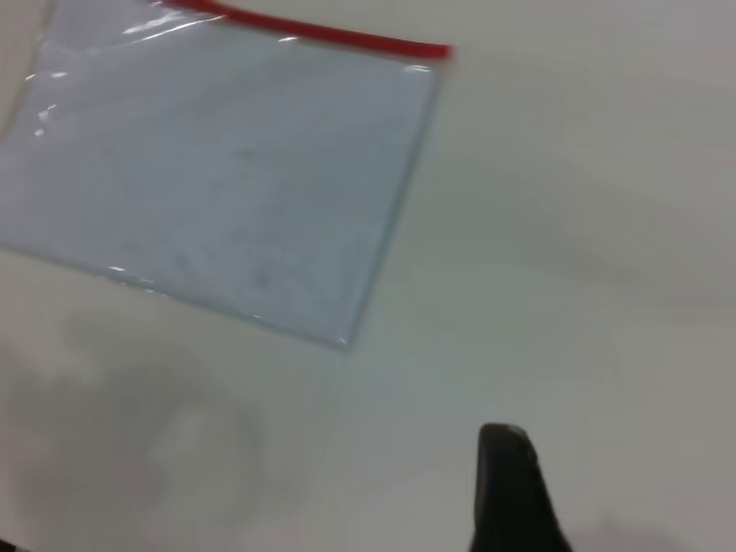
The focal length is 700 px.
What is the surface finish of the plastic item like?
Smooth and shiny
Tell me the distance from the viewpoint to the spot at pixel column 644, row 45. Tell me briefly.
Depth: 49.6 centimetres.
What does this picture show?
A clear plastic bag with a red strip along one edge lies on a pale surface, with a dark finger-like part poking in at the bottom.
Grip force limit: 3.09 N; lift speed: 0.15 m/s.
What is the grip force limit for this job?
3.09 N
depth of the spot at pixel column 38, row 258
Tell me briefly.
Somewhere near 50.3 centimetres.
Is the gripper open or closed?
It can't be told for certain, because only one dark finger-like part is clearly in view.
What's the distance to the bag at column 230, row 173 from the camera position? Tell me briefly.
Around 50.4 centimetres.
